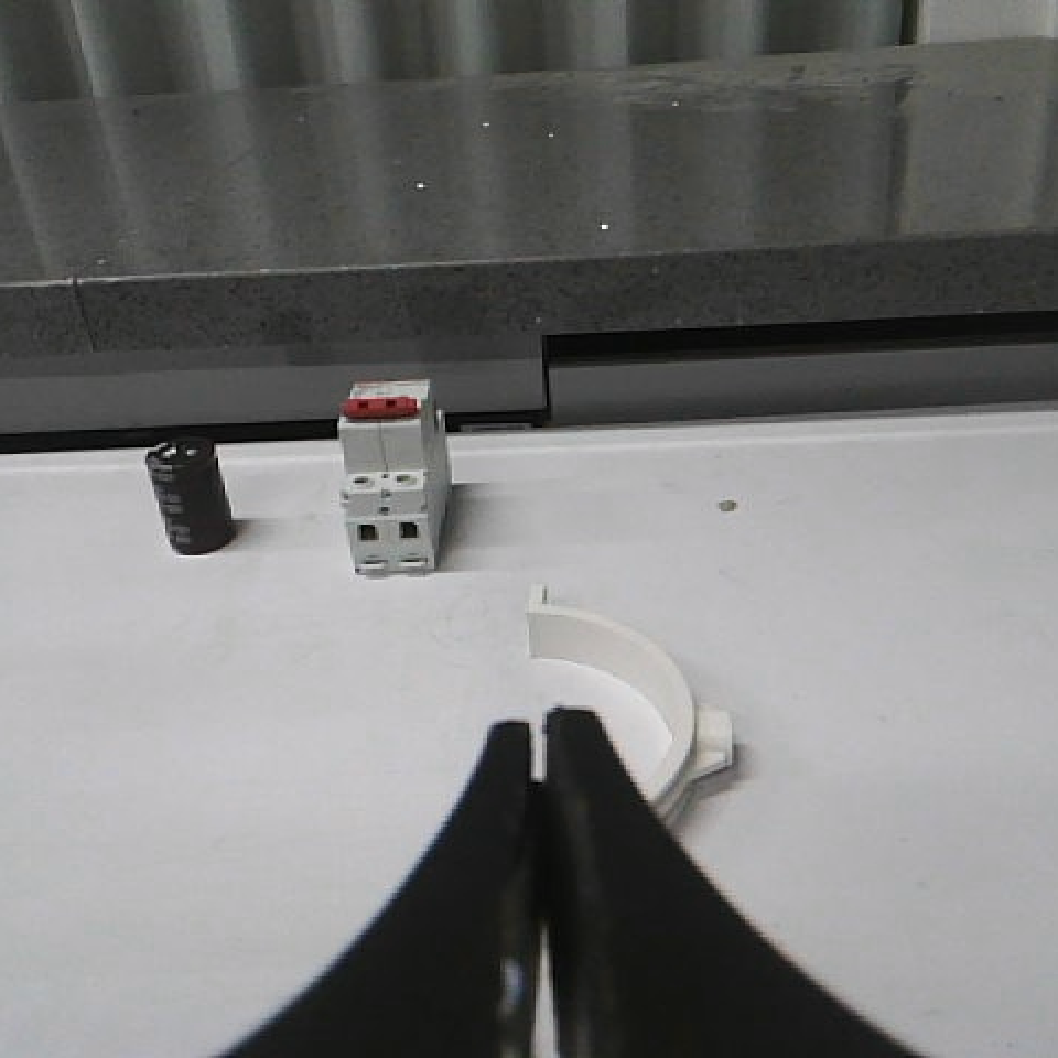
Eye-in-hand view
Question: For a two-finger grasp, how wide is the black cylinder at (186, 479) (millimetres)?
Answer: About 28 millimetres.

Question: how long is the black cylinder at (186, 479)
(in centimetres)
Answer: About 5.2 centimetres.

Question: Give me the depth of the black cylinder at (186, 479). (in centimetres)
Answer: About 47.0 centimetres.

